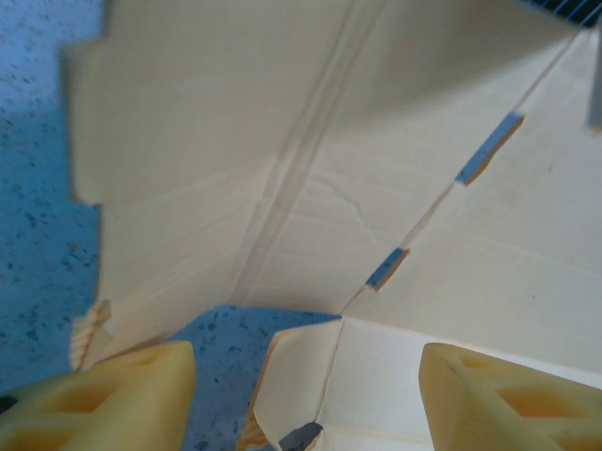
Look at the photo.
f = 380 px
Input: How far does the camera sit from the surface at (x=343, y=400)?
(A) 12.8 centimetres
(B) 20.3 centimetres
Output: (A) 12.8 centimetres
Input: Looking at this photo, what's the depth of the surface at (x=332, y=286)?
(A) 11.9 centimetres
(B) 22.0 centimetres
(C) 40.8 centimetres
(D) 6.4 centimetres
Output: (A) 11.9 centimetres
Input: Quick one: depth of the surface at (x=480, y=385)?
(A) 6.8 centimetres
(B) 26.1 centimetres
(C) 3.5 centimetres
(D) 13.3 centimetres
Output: (A) 6.8 centimetres
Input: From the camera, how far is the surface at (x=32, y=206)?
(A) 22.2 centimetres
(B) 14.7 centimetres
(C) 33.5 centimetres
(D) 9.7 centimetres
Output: (B) 14.7 centimetres
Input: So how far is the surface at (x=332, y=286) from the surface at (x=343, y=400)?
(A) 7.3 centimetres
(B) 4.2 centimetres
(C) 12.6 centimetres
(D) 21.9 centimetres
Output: (B) 4.2 centimetres
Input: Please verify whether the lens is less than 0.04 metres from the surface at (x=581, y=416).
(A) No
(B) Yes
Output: (A) No
